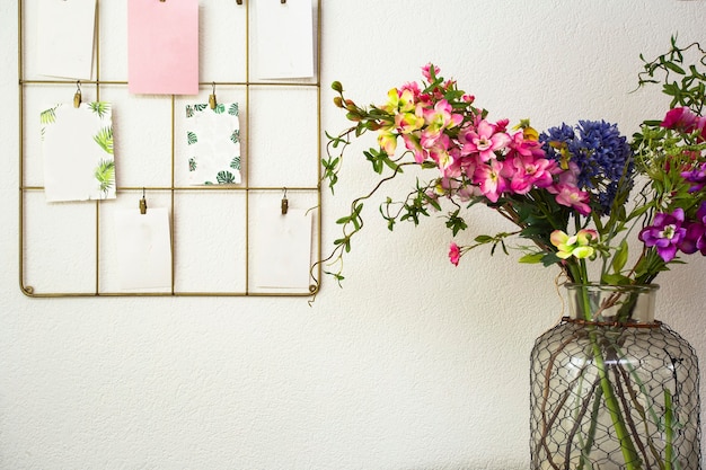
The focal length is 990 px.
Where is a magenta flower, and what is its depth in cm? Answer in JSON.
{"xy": [664, 233], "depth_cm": 105.7}
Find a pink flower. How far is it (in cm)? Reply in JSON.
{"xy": [529, 173], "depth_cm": 107.1}
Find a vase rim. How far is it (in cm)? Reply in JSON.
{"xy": [614, 286], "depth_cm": 109.8}
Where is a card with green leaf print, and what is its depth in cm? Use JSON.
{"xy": [78, 152], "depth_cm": 133.9}
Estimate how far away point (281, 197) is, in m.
1.349
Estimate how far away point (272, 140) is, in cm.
134.9
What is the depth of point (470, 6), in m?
1.352
